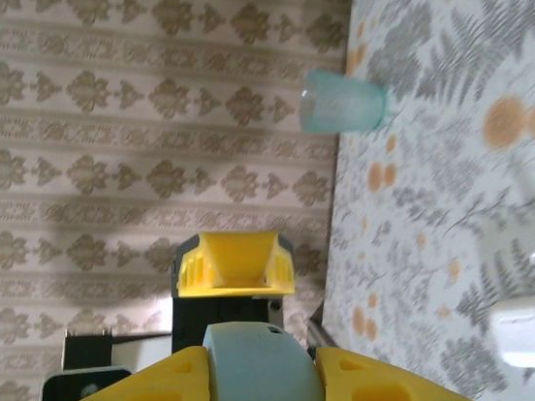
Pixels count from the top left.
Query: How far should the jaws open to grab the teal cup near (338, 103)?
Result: around 6.6cm
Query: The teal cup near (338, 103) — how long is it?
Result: around 11.0cm
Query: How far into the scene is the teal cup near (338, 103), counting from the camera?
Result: around 46.1cm
